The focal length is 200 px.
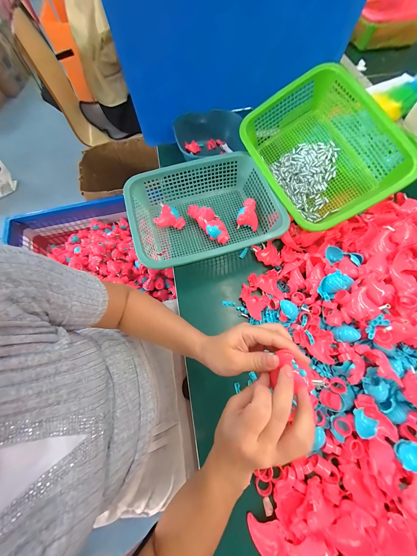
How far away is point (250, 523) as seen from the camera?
1.076ft

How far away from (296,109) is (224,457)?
75.3 cm

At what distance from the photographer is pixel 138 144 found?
1.103 m

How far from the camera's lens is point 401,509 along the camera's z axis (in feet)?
1.015

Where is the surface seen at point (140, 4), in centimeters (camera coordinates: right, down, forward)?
(-11.5, -46.0, 33.9)

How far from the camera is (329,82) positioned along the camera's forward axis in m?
0.480

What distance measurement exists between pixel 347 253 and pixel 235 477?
45.4 cm

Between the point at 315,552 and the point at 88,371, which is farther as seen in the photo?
the point at 315,552

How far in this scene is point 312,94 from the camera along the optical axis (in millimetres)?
518

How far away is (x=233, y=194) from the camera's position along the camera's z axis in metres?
0.594

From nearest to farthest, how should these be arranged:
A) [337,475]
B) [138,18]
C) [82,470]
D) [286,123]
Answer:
[82,470] → [337,475] → [138,18] → [286,123]

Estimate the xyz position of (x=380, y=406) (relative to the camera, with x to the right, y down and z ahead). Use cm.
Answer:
(30.9, 23.0, 36.1)

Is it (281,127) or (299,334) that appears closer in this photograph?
(299,334)

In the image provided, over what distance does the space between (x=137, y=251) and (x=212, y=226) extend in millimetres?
194

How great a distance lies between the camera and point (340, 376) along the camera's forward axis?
374 mm

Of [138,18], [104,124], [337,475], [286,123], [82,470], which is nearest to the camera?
[82,470]

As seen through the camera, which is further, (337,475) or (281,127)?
(281,127)

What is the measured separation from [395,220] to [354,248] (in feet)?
0.410

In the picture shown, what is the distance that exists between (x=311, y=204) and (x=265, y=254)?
0.186 meters

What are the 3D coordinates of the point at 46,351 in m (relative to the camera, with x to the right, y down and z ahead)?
(-0.167, 0.076, 0.207)

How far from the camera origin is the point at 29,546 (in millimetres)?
165

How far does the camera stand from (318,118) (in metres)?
0.554

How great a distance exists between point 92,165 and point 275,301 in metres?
1.274
